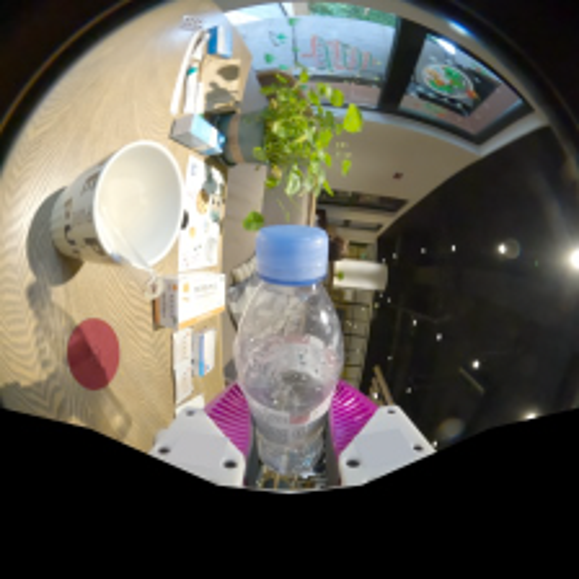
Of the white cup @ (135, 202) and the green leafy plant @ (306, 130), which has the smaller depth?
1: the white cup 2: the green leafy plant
1
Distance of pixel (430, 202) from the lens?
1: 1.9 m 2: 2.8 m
2
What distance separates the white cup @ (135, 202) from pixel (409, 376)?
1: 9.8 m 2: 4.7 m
2
